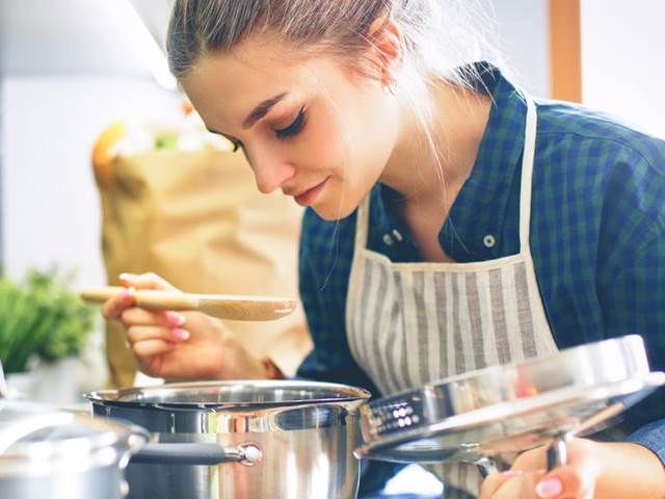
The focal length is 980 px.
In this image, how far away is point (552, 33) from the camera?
50.3 inches

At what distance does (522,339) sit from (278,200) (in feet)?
2.89

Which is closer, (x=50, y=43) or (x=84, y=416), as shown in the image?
(x=84, y=416)

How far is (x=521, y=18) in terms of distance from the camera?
1.37 m

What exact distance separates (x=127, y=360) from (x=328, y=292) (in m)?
0.74

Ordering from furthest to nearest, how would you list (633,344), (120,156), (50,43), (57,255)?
(57,255) → (50,43) → (120,156) → (633,344)

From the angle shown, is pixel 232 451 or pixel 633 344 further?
pixel 232 451

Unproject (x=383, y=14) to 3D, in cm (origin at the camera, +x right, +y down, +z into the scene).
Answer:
(5, -24, 102)

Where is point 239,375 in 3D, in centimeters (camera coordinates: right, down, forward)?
(-12, 17, 131)

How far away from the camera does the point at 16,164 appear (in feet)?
22.0

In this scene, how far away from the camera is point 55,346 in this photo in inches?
116

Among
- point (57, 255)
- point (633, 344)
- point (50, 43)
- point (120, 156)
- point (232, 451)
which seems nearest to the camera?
point (633, 344)

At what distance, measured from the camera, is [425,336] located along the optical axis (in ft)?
3.93

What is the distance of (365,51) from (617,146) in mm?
278

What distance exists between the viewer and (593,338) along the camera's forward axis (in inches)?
40.2

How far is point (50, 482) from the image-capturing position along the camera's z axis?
544 mm

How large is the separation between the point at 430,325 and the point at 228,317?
249mm

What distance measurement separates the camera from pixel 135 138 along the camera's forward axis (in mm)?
2020

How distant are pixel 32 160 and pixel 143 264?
5.20 metres

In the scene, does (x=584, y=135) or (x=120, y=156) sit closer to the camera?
(x=584, y=135)

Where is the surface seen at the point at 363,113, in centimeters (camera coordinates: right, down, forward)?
(3, -14, 101)

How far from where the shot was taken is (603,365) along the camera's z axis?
60 cm

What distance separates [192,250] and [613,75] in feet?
2.99
